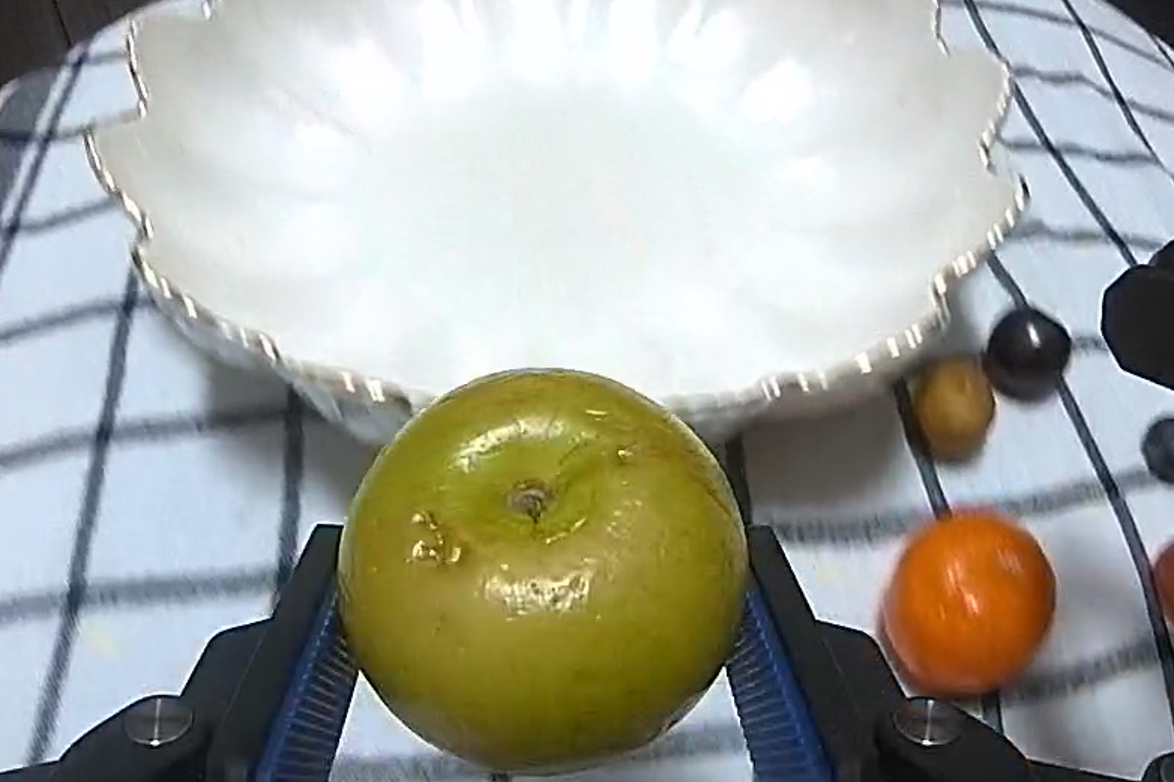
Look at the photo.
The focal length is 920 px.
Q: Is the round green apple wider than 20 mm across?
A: Yes.
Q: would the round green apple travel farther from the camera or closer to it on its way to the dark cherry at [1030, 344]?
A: Farther.
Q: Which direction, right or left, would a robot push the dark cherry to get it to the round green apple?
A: Left.
